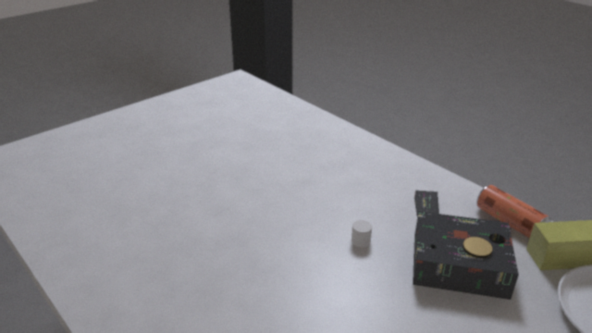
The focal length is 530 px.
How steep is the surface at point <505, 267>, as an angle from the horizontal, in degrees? Approximately 1 degree.
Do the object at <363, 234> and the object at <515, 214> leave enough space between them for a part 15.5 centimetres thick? Yes.
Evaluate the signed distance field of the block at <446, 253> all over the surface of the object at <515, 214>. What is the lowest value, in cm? Approximately 4.5 centimetres.
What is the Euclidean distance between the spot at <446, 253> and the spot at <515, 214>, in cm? Approximately 20.6 centimetres.
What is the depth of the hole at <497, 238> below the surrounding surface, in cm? Approximately 1.6 centimetres.
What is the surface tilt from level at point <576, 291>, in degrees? Approximately 1 degree.
